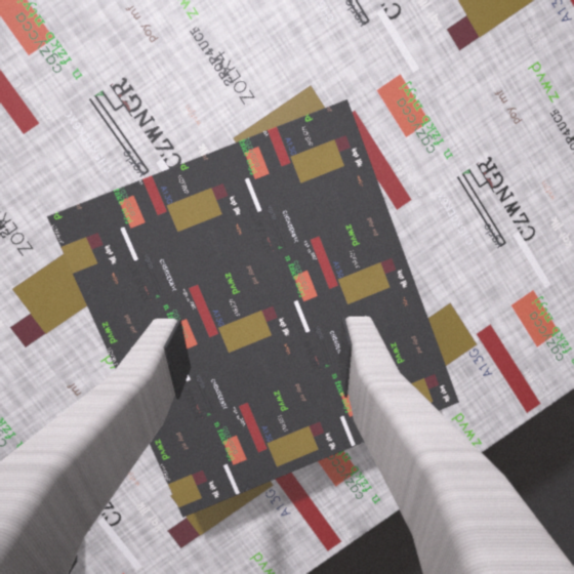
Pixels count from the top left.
Operator: How much deeper does the point at <487, 255> sit in the image than the box seen at <254, 297> in centimetres?
Robot: Approx. 3.9 centimetres.
Operator: How much deeper does the point at <437, 239> sit in the image than the point at <275, 181> in centimetres?
Robot: Approx. 4.0 centimetres.
Operator: How far from the camera would you say the point at <214, 536> is in centimetres?
Robot: Approx. 24.5 centimetres.
Operator: How far apart, point to point, are the box seen at <254, 297> and the point at <437, 239> in centimetres?
Robot: Approx. 13.9 centimetres.
